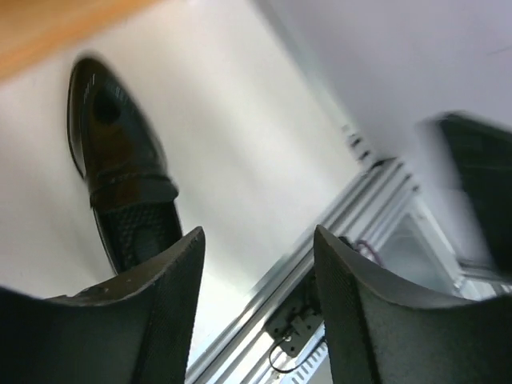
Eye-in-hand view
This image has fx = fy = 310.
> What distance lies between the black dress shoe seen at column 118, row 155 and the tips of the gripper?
0.247 m.
